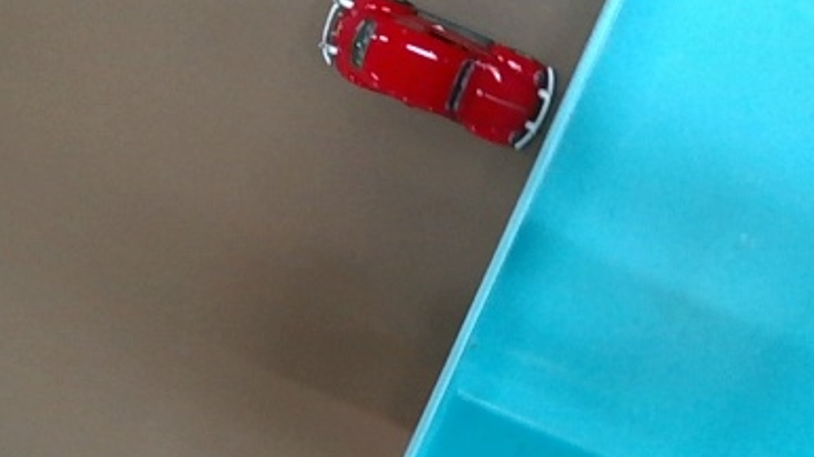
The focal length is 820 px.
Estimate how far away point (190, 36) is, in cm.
42.8
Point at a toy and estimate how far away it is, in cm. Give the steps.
Pixel: (395, 49)
Endpoints: (418, 108), (454, 23)
Size in the image = sqrt((454 - 418)^2 + (108 - 23)^2) = 92 px
Actual size ≈ 4.5 cm
Depth = focal length * actual size / size in the image = 820 * 4.5 / 92 = 40.1 cm
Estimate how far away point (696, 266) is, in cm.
43.0
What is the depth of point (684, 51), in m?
0.396
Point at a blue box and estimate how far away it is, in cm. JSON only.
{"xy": [798, 306], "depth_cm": 42.9}
